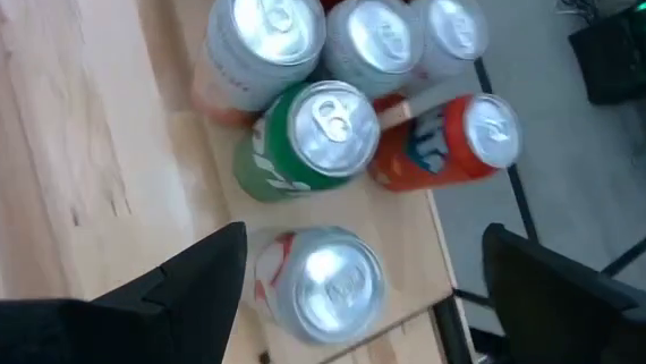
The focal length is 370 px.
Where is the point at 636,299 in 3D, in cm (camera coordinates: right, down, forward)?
(5.5, 2.1, 6.3)

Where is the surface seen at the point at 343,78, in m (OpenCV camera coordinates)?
(0.014, -0.067, 0.238)

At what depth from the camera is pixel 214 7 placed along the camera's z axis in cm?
20.5

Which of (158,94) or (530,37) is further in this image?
(530,37)

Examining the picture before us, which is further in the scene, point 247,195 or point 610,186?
point 610,186

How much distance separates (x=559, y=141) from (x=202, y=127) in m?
2.147

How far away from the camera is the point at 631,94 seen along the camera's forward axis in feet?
6.803

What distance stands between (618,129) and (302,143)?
2766 millimetres

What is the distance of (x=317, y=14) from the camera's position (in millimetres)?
223

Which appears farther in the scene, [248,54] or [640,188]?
[640,188]

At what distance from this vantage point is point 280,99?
217 millimetres

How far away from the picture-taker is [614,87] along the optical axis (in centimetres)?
205.5

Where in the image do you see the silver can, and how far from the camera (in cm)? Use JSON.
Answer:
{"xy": [320, 280], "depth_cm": 19.8}

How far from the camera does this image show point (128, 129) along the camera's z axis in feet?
1.031

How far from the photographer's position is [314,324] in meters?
0.194

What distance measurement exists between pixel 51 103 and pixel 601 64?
265.9 centimetres

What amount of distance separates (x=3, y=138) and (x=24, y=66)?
6.0cm

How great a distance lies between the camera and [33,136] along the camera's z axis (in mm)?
285
